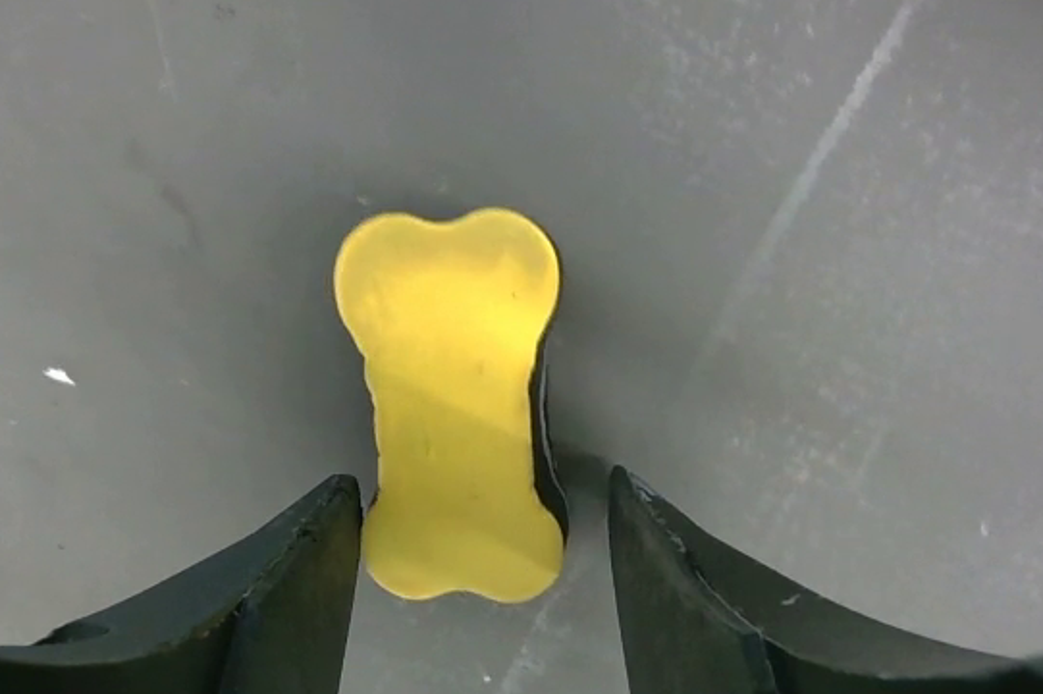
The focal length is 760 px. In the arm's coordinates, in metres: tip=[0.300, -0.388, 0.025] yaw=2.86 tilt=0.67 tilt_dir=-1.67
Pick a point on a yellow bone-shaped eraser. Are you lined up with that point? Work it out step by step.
Yellow bone-shaped eraser: at (448, 396)
Where the gripper would land if it went straight down: (481, 493)
Gap right in the image ≈ -0.004 m
Gap up in the image ≈ 0.023 m
Image right, in the arm's axes = (cos(yaw), sin(yaw)) = (cos(2.86), sin(2.86)) = (-0.961, 0.278)
Image up, in the arm's axes = (-sin(yaw), cos(yaw)) = (-0.278, -0.961)
Move = gap right * image right + gap up * image up = -0.004 * (-0.961, 0.278) + 0.023 * (-0.278, -0.961) = (-0.003, -0.023) m
Goal = tip + move = (0.300, -0.388) + (-0.003, -0.023) = (0.297, -0.411) m
Distance to move = sqrt((-0.003)^2 + (-0.023)^2) = 0.023 m
Lined up (within 0.02 m)? 0.023 >= 0.02, so no
